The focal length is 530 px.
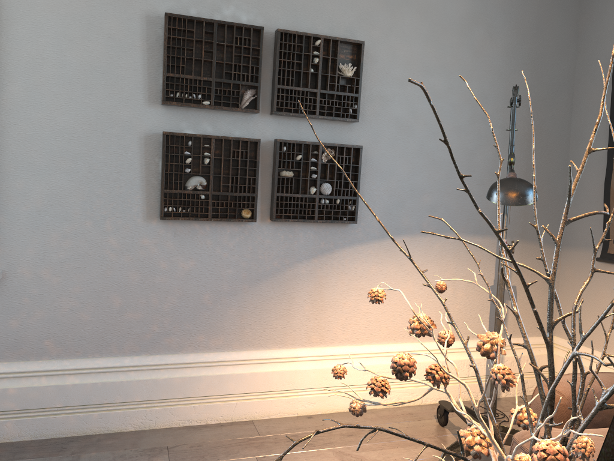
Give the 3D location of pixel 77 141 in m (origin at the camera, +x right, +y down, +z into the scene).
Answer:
(-1.05, -0.39, 2.44)

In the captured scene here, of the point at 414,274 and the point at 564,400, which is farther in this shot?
the point at 414,274

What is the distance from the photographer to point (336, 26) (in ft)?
9.14

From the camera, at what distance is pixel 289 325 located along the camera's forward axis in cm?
283

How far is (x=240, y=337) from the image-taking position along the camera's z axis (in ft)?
9.01

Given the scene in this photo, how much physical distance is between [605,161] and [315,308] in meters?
1.87

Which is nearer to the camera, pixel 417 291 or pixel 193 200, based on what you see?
pixel 193 200

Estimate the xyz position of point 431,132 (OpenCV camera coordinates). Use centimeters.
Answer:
(70, -53, 301)

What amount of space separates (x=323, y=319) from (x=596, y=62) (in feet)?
7.22

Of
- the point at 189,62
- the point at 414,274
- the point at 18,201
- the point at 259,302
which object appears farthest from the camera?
the point at 414,274

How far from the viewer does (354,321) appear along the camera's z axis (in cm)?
294

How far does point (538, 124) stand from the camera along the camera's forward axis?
3.23 metres

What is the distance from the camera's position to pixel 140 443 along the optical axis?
245cm

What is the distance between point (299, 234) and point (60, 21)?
150cm

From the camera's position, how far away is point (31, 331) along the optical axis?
2438 mm

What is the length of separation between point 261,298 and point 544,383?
139 cm

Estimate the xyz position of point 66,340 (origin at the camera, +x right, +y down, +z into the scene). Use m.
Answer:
(-1.13, 0.53, 2.49)

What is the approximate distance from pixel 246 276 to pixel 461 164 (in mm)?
1397

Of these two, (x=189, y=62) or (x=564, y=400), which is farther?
(x=189, y=62)

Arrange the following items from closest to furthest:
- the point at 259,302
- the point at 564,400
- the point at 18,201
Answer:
the point at 564,400
the point at 18,201
the point at 259,302

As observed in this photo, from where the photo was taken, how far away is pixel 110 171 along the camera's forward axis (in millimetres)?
2494

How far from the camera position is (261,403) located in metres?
2.77

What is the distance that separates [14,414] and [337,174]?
191cm
